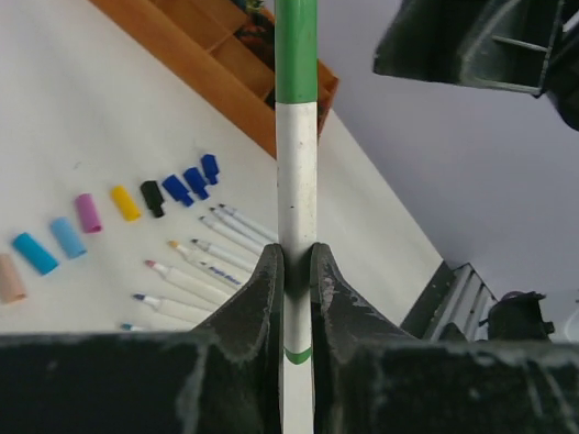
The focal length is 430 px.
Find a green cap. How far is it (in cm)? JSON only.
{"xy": [294, 7], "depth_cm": 11.6}
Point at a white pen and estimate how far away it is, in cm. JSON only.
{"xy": [224, 254], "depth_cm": 40.1}
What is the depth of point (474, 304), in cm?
71.2
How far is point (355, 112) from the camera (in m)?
0.831
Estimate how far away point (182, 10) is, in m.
0.548
